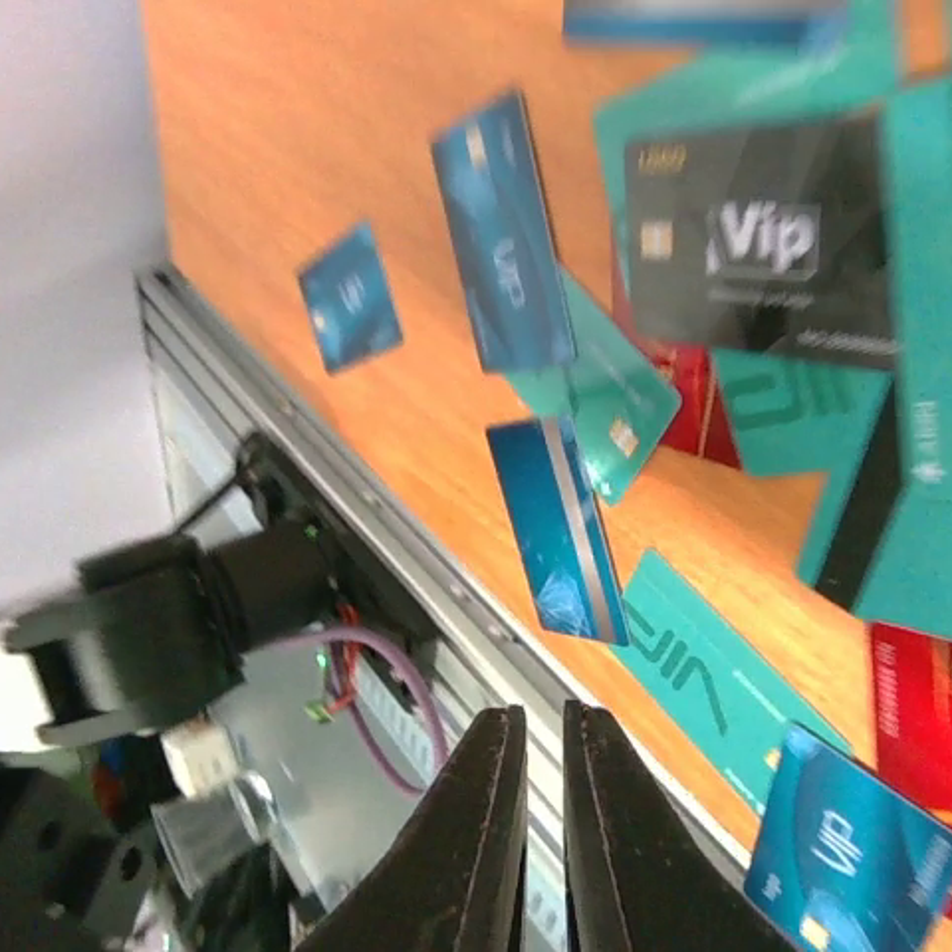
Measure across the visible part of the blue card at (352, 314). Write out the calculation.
Real size ≈ 5.1 cm
Edges: (332, 248), (365, 356)
Apparent size = √((365 − 332)² + (356 − 248)²) = 113 px
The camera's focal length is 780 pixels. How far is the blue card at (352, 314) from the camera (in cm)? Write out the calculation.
Depth = focal length × real size / apparent size = 780 × 5.1 / 113 = 35.2 cm
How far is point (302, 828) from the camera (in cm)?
71.0
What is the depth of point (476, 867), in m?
0.061
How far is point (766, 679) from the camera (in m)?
0.231
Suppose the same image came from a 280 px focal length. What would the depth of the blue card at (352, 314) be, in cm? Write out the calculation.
Depth = focal length × real size / apparent size = 280 × 5.1 / 113 = 12.6 cm
